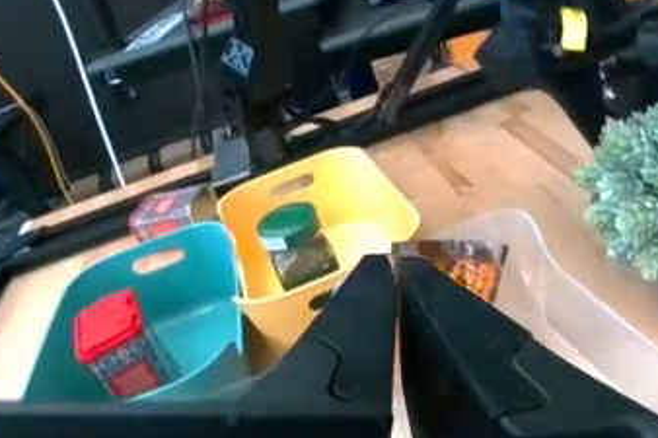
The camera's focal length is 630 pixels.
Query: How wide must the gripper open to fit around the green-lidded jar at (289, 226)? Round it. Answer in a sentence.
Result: To fit around the green-lidded jar at (289, 226), the fingers should spread 4 cm.
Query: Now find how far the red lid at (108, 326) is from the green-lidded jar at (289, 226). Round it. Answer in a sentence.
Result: The segment joining the green-lidded jar at (289, 226) and the red lid at (108, 326) has a length of 15 cm.
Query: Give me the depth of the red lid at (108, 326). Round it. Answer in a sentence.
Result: The red lid at (108, 326) has a depth from the camera of 44 cm.
